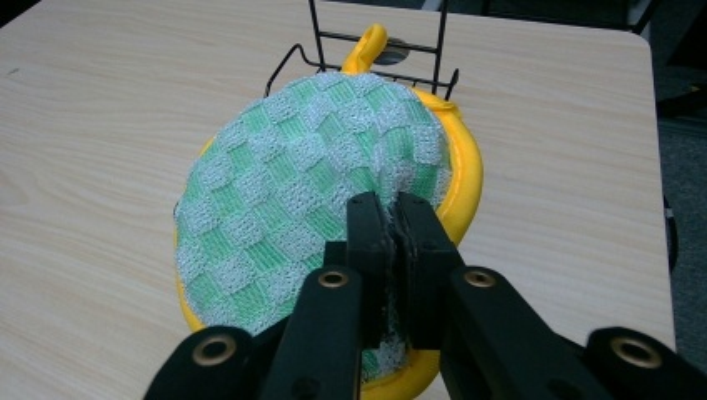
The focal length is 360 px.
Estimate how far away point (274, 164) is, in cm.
12.4
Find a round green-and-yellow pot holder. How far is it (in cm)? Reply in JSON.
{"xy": [319, 207], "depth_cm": 11.2}
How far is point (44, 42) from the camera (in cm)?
47.9
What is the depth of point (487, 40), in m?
0.383
